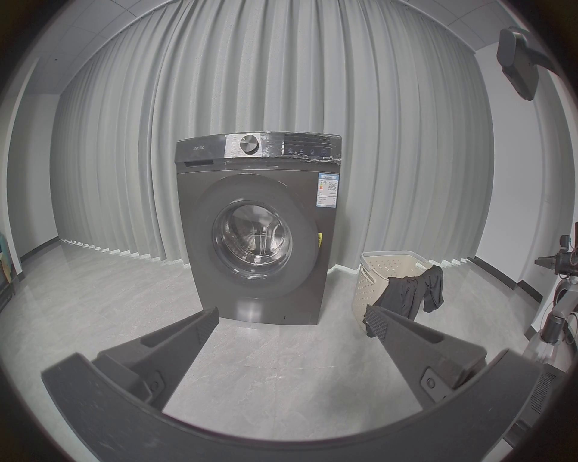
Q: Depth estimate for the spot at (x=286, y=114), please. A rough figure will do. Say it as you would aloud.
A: eight hundred fifty-six millimetres
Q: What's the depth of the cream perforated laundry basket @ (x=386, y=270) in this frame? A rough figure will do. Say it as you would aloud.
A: eight hundred one millimetres
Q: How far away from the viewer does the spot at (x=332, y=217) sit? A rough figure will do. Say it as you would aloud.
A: five hundred twenty-seven millimetres
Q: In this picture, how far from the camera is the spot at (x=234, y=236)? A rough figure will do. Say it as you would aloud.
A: six hundred forty-one millimetres
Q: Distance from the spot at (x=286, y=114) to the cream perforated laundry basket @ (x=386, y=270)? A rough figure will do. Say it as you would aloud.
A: one thousand one hundred twenty-nine millimetres
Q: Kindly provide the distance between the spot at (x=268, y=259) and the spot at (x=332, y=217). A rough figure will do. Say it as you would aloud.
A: three hundred two millimetres
